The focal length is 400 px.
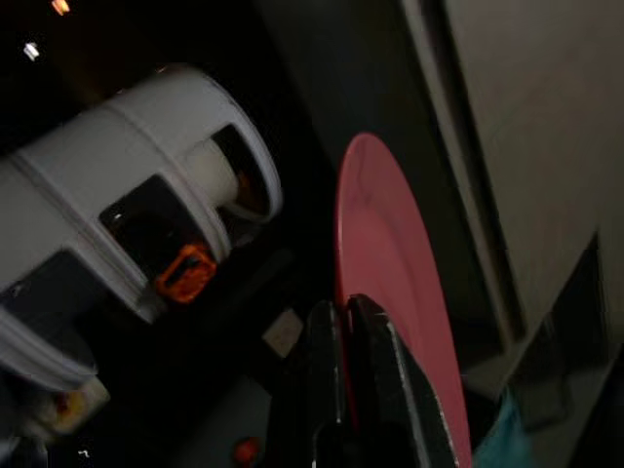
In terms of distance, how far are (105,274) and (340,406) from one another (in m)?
0.314

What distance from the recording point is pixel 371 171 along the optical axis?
0.646 ft

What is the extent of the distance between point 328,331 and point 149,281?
0.314 m

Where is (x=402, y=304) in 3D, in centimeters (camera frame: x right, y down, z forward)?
(5.0, 4.2, 22.9)

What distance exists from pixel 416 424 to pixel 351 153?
111 mm

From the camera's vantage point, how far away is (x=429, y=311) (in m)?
0.264

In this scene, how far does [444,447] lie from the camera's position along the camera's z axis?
0.218 feet

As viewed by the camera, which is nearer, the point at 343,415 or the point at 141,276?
the point at 343,415

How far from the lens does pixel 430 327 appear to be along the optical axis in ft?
0.846

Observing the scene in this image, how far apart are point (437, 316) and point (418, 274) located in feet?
0.133

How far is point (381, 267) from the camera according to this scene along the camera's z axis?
8.23 inches

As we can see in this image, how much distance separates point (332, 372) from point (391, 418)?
0.51 inches

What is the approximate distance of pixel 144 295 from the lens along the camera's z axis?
0.357 m

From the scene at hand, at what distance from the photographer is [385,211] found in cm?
22.0

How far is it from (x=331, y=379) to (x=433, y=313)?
0.216 m

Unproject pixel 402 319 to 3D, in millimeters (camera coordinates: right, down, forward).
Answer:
(50, 49, 226)

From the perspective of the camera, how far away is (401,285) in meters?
0.231

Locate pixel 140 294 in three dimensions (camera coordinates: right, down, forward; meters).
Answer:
(-0.157, 0.056, 0.353)

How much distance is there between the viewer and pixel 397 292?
0.734 ft
